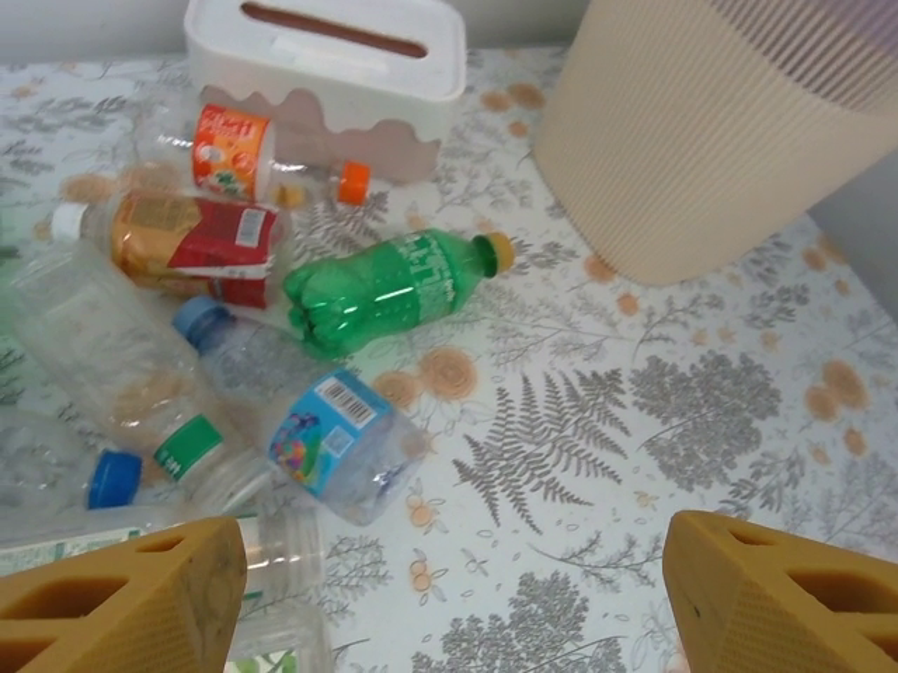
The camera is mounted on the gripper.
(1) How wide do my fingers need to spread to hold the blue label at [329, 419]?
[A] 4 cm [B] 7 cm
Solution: A
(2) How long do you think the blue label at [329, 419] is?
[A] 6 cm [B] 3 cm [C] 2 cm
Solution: A
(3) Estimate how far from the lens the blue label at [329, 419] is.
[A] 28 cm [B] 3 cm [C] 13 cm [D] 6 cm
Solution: A
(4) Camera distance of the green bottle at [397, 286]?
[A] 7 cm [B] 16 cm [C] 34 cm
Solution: C
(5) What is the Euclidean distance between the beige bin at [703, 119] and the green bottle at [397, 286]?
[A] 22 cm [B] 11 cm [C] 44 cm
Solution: A
